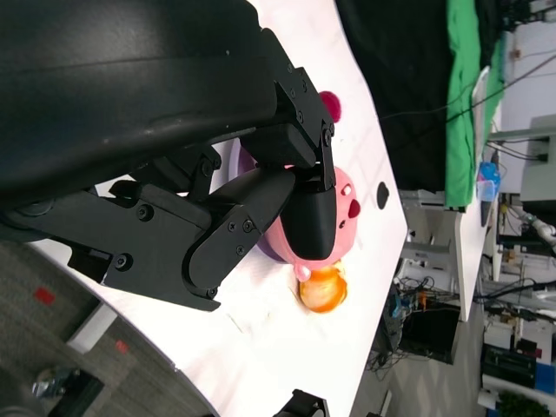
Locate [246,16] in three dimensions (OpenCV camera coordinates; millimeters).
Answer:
(-10, -50, 90)

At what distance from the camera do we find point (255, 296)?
16.80 inches

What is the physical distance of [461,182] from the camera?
40.92 inches

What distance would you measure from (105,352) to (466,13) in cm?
139.8

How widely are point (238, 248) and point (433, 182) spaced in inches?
44.08

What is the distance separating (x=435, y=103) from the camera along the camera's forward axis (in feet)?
3.06

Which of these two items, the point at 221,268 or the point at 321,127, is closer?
the point at 221,268

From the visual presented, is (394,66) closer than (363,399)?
Yes

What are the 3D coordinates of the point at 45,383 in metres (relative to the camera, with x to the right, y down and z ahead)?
(-0.599, 0.443, 0.861)

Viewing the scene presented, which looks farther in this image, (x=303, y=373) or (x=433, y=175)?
(x=433, y=175)

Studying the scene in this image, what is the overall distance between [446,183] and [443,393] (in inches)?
167.06

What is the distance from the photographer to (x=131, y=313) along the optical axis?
0.29 meters

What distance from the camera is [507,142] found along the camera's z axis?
1.53 meters

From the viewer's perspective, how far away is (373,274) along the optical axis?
73.9 centimetres

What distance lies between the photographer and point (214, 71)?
0.08 metres

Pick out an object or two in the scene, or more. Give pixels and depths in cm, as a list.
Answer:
- pink doll [347,218]: 37.3 cm
- orange-and-white toy [321,291]: 48.9 cm
- white table [261,340]: 44.0 cm

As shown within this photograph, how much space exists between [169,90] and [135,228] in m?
0.03

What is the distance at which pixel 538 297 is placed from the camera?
2.25 m
